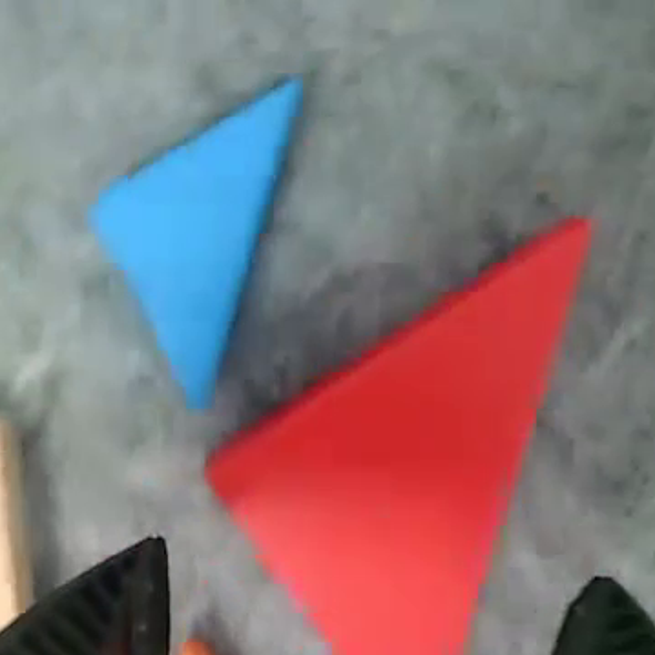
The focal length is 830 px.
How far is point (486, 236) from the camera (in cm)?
13.3
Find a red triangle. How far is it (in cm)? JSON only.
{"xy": [400, 484], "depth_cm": 13.7}
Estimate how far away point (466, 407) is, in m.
0.132
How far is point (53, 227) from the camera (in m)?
0.136
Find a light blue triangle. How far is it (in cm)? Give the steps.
Pixel: (197, 227)
Endpoints: (98, 197), (255, 245)
Size in pixels = sqrt((255 - 98)**2 + (245 - 197)**2) = 164 px
Actual size ~ 2.5 cm
Distance from the camera = focal length * actual size / size in pixels = 830 * 2.5 / 164 = 12.7 cm
